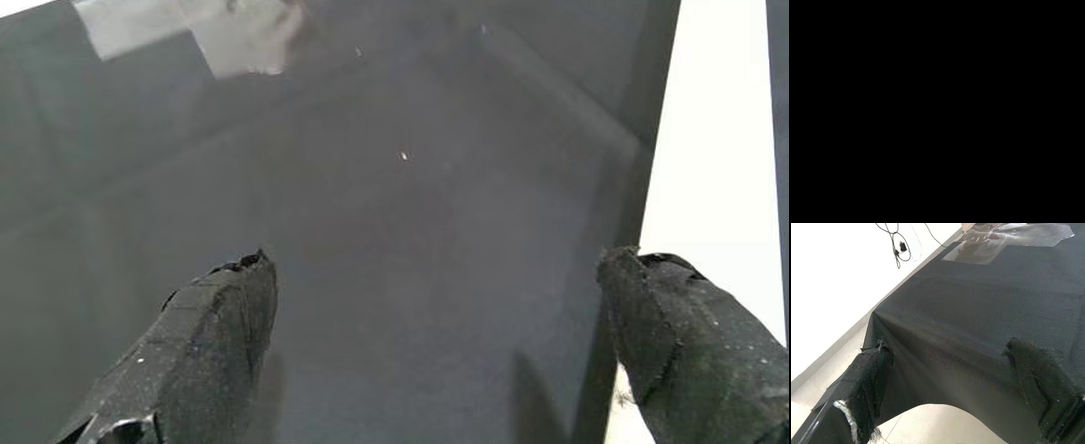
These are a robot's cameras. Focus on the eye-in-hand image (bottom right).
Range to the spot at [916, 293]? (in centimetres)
20.5 centimetres
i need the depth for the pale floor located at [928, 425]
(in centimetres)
80.9 centimetres
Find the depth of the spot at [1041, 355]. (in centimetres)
7.5 centimetres
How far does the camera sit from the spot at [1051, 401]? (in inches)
2.6 inches
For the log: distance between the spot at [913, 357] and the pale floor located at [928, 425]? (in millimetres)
743 millimetres
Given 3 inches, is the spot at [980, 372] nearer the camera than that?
no
